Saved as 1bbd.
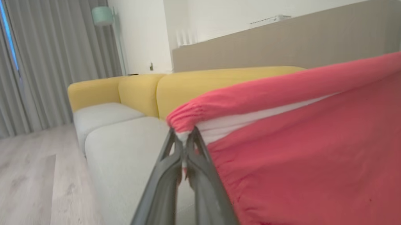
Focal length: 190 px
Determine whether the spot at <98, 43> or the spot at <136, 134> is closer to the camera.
The spot at <136, 134>

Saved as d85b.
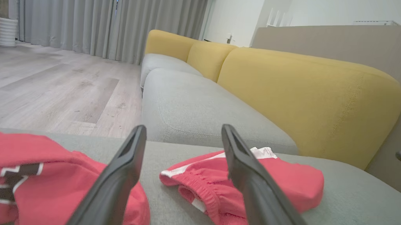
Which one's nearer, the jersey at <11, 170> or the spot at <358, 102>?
The jersey at <11, 170>

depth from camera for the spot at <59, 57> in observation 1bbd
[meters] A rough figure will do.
Roughly 2.7 m

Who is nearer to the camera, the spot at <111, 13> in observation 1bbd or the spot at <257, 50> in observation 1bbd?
The spot at <257, 50> in observation 1bbd

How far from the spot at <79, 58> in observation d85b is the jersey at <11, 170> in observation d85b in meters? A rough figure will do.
Roughly 3.1 m

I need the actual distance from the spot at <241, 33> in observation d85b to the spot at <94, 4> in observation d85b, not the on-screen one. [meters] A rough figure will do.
Roughly 2.4 m

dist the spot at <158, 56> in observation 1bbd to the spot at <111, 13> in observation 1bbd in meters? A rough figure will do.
Roughly 1.3 m

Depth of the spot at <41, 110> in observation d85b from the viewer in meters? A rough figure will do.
Roughly 1.1 m

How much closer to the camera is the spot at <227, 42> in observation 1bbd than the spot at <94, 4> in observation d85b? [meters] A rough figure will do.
1.6 m

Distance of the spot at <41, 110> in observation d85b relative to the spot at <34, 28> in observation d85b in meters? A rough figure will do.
Roughly 2.6 m

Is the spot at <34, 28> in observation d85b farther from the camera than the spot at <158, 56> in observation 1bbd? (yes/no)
Yes

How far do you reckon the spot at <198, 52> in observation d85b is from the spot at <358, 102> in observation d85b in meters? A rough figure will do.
Roughly 1.9 m

